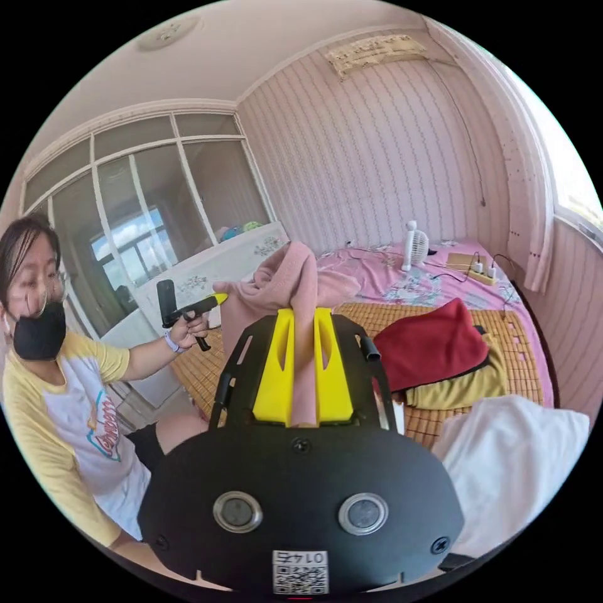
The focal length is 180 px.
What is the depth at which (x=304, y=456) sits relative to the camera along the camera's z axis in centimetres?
4.1

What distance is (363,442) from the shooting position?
43 millimetres

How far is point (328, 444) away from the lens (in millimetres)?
44

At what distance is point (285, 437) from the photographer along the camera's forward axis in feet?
0.151
